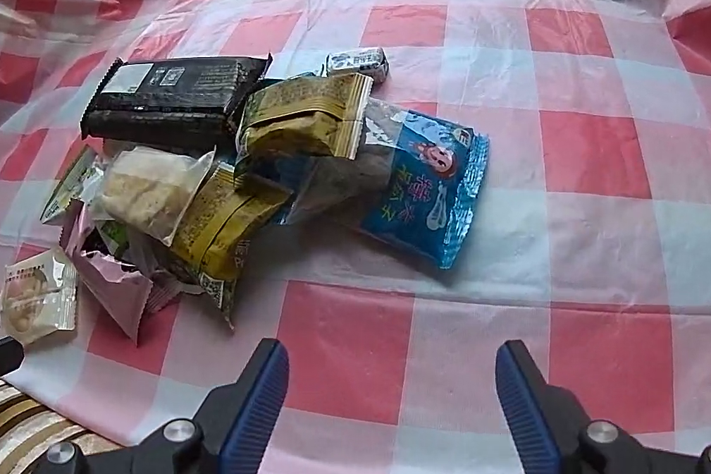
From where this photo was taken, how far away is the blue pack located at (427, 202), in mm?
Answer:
About 177 millimetres.
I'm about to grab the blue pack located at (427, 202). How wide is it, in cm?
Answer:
3.9 centimetres
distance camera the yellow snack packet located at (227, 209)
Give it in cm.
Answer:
About 18.3 centimetres.
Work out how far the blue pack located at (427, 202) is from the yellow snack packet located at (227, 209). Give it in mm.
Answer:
~87 millimetres
